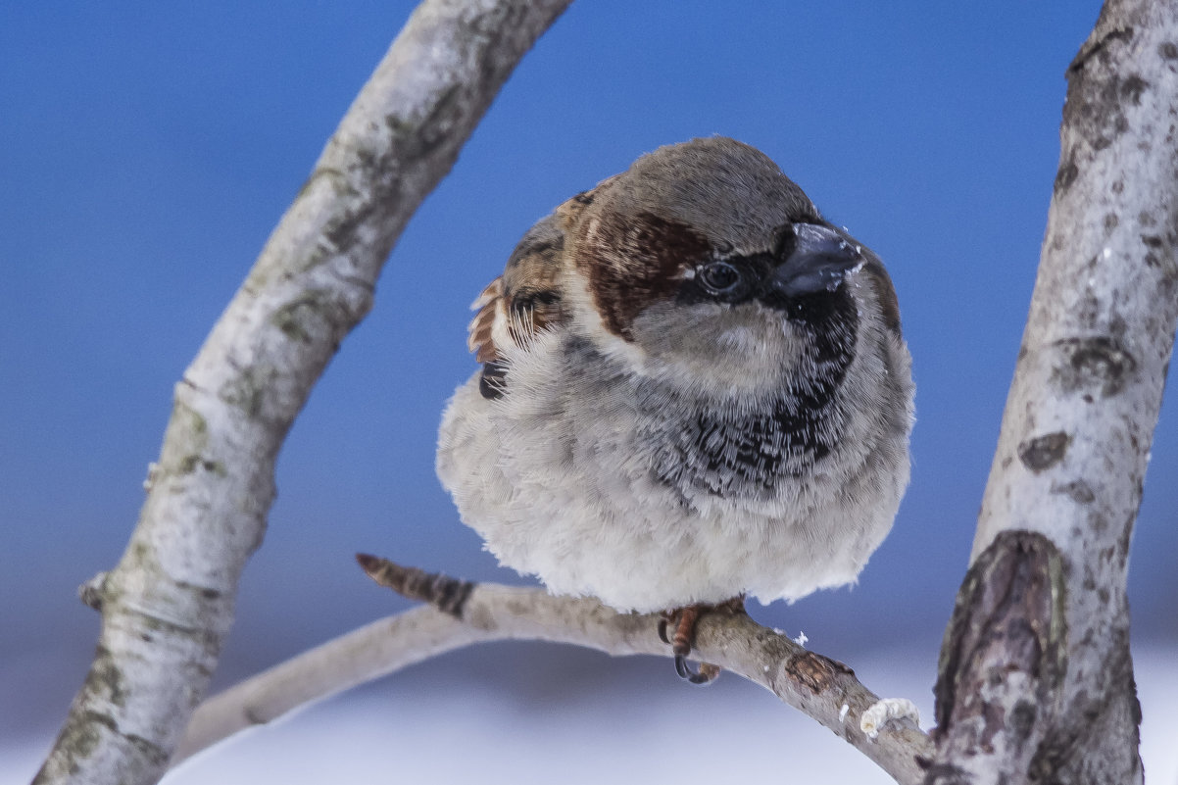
[INFO] width of the house sparrow at 682,391 in scene: 8.2 centimetres
